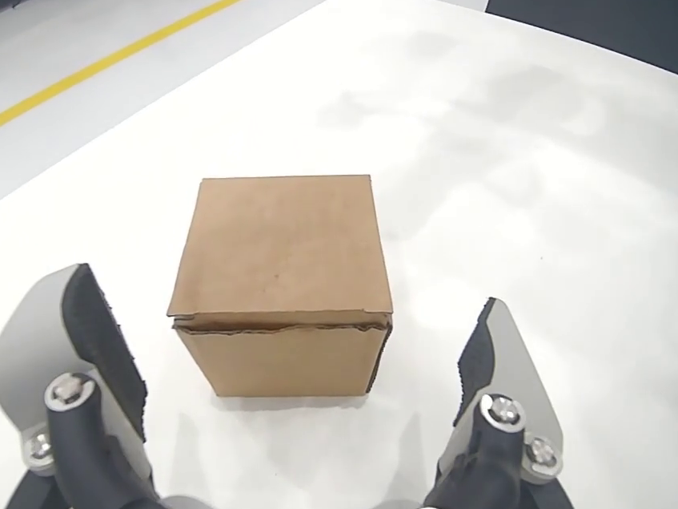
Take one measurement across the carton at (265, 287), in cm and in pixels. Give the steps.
Physical span ≈ 7.9 cm
Opposite edges: (173, 289), (389, 285)
Apparent span = √((389 − 173)² + (289 − 285)²) = 216 px
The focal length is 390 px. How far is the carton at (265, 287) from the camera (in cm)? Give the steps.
Depth = focal length × physical span ÷ apparent span = 390 × 7.9 ÷ 216 = 14.3 cm
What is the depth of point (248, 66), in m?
0.397
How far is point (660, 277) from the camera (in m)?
0.236
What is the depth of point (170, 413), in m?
0.206
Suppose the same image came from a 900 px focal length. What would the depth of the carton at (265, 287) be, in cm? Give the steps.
Depth = focal length × physical span ÷ apparent span = 900 × 7.9 ÷ 216 = 32.9 cm
